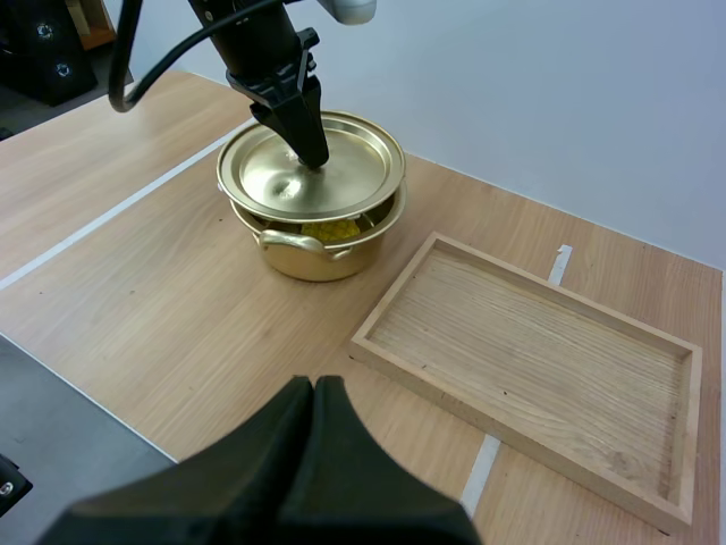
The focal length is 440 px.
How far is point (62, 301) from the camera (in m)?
0.395
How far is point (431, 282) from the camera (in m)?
0.427
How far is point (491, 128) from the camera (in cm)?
50.7
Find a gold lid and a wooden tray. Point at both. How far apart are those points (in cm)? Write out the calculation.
Gold lid: pixel (263, 176), depth ≈ 38.6 cm
Wooden tray: pixel (591, 391), depth ≈ 35.8 cm
Gap across the image ≈ 32.9 cm
Depth gap = 38.6 - 35.8 = 2.8 cm
Distance = √(gap across the image² + depth gap²) = √(32.9² + 2.8²) = 33.0 cm
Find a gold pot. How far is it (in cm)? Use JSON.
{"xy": [338, 254], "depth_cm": 37.8}
